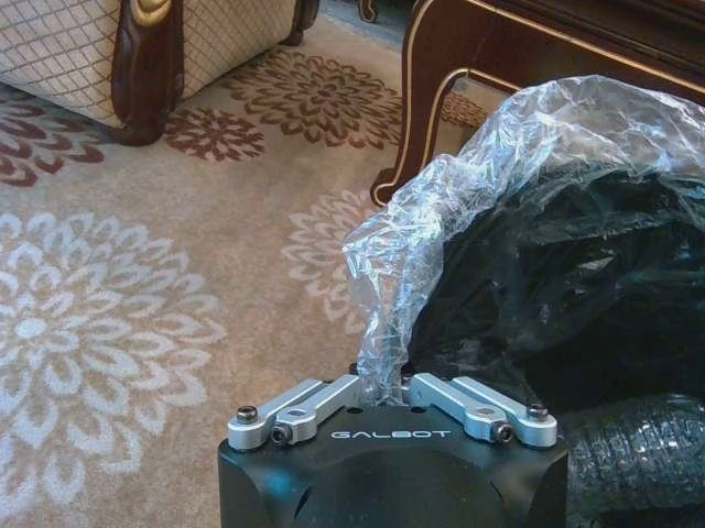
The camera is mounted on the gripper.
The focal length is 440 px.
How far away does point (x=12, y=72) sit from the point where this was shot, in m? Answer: 0.742 metres
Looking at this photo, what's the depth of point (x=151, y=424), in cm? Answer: 50.1 centimetres
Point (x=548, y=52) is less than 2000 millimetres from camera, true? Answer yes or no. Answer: yes
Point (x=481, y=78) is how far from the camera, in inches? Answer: 28.7 inches
